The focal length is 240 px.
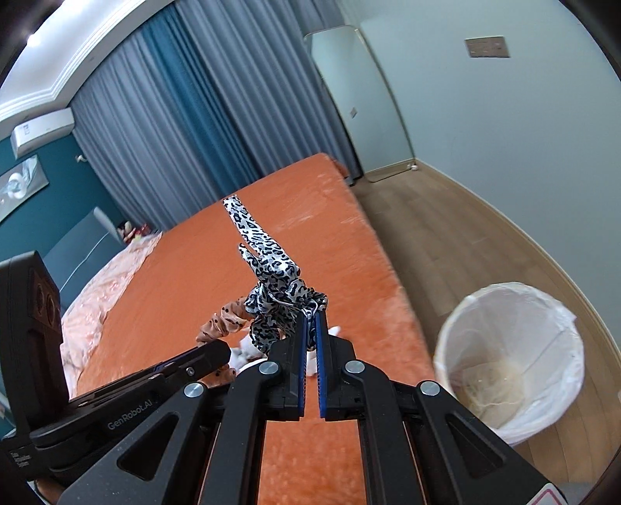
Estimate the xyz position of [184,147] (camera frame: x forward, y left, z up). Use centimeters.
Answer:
(169.4, 109.4, 97.4)

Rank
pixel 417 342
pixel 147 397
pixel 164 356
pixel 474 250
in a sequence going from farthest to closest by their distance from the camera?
pixel 474 250
pixel 164 356
pixel 417 342
pixel 147 397

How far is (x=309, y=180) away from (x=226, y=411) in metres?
1.10

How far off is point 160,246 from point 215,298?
1.14 m

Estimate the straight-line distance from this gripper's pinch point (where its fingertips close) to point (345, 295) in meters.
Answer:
0.36

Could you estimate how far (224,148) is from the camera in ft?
5.69

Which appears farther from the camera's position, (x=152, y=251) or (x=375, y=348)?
(x=152, y=251)

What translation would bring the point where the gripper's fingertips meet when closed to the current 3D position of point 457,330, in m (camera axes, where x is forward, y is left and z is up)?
(0.184, -0.224, -0.070)

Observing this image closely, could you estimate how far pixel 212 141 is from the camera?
66.76 inches

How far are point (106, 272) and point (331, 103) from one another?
213.1 centimetres

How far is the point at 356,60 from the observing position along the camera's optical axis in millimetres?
1429

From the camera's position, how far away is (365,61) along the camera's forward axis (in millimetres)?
1436

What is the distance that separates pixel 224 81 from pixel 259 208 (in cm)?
129.4

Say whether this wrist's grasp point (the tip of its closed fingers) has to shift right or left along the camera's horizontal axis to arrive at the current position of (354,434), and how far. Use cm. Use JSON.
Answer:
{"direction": "right", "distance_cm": 5.8}

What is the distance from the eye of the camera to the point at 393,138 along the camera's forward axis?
5.914 feet

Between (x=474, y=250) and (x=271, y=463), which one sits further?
(x=474, y=250)

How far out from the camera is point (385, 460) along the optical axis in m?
0.04

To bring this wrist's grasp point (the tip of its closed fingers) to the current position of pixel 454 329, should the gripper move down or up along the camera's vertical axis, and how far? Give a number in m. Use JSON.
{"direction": "down", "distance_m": 0.065}

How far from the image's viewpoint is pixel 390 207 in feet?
5.07

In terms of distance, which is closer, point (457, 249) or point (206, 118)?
point (457, 249)

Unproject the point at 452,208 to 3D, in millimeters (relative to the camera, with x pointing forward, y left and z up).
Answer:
(1273, -861, 325)

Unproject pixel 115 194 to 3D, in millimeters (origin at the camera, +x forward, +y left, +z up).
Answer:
(1821, 2037, 693)

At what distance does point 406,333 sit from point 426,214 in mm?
1178

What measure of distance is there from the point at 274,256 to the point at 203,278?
2.519 ft

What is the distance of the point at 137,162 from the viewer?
5.533 feet

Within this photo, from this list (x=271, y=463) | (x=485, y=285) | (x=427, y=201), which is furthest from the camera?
(x=427, y=201)

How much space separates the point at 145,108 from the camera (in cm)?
141.1
